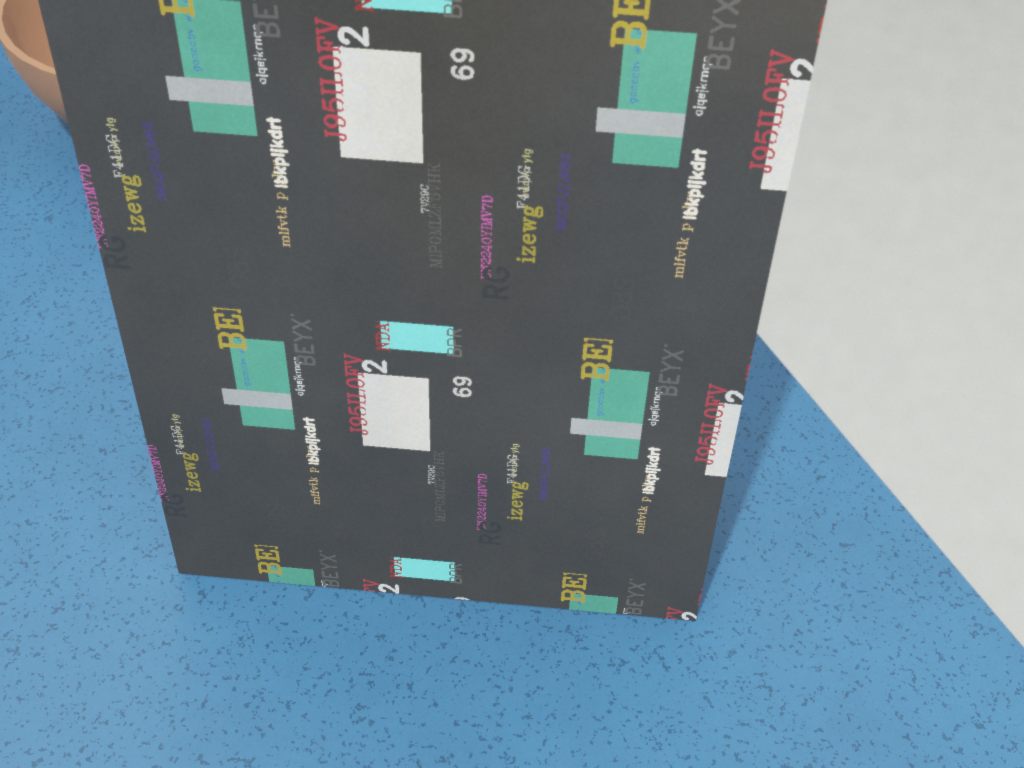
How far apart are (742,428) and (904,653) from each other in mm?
90

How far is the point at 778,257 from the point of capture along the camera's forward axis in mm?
1867

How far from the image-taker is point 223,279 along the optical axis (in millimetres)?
279

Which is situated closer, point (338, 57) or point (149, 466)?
point (338, 57)

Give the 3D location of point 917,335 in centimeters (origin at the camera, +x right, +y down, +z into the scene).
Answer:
(55.6, -6.6, 175.0)

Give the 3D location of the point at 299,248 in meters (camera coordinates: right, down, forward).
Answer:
(-0.045, -0.029, 0.271)

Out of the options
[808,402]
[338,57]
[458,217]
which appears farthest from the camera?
[808,402]

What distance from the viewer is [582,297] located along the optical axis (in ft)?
0.90

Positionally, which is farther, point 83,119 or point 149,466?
point 149,466

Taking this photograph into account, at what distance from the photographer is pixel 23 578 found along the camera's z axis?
0.35 meters

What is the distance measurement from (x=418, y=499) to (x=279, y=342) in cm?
5.9

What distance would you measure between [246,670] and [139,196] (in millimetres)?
133

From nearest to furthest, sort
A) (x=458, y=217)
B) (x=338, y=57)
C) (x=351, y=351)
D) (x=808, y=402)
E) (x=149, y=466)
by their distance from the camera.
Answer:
(x=338, y=57), (x=458, y=217), (x=351, y=351), (x=149, y=466), (x=808, y=402)

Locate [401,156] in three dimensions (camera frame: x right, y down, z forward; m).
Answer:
(-0.022, -0.045, 0.252)

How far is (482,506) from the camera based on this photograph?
0.32 m

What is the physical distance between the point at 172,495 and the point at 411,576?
6.7 centimetres

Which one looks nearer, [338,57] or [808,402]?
[338,57]

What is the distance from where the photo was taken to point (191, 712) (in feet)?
1.06

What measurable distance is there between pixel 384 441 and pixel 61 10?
0.12 metres

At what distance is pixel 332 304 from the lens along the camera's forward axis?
0.921 feet

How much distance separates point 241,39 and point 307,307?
0.213 ft

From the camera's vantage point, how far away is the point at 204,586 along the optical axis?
13.86 inches

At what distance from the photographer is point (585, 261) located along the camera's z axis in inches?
10.48
